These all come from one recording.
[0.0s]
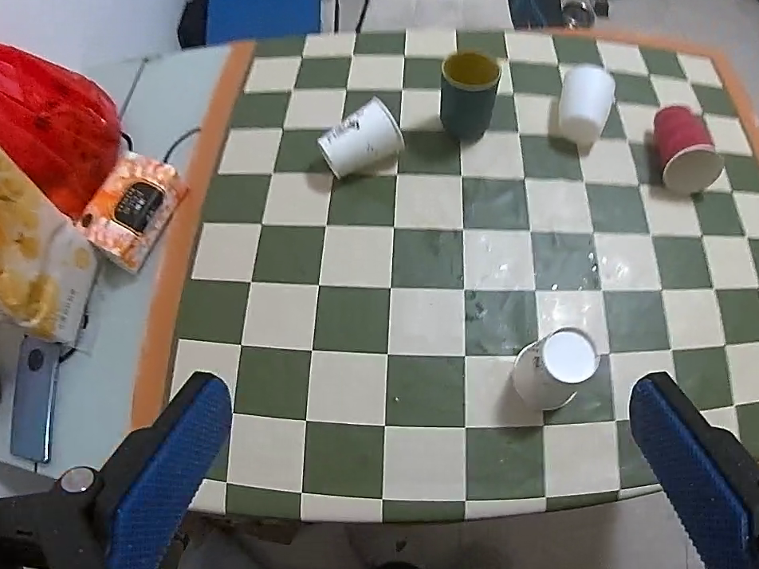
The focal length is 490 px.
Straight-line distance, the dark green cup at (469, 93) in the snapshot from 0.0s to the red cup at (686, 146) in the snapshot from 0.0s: 29.1 cm.
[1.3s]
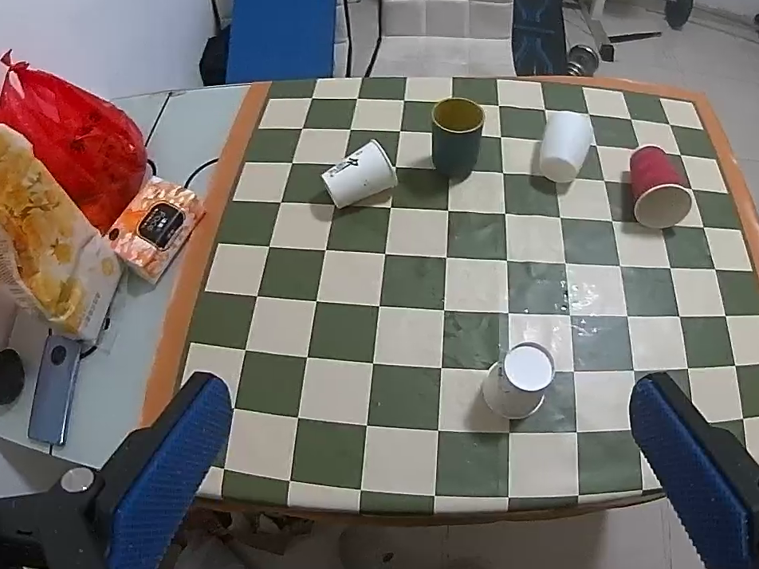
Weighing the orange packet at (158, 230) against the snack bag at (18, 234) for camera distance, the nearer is the snack bag.
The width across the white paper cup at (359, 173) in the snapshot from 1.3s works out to 6.7 cm.
